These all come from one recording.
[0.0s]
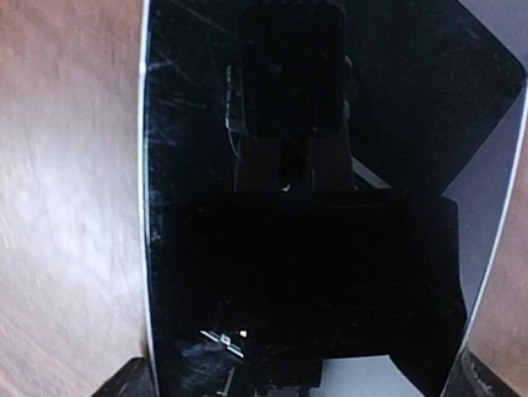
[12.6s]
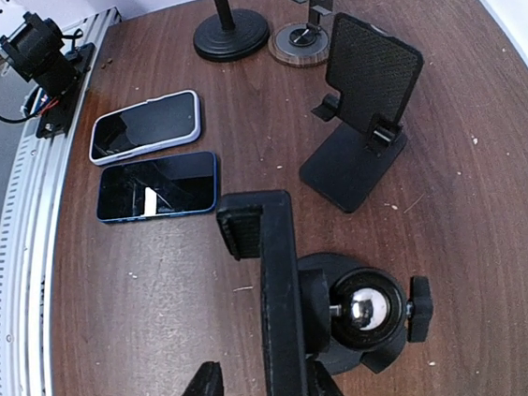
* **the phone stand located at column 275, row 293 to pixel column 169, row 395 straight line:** 26 cm
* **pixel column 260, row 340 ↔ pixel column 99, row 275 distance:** 19 cm
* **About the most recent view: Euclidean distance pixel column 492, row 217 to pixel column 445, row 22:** 32 cm
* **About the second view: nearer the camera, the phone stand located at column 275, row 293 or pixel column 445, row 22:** The phone stand located at column 275, row 293
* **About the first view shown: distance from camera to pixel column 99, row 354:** 10 cm
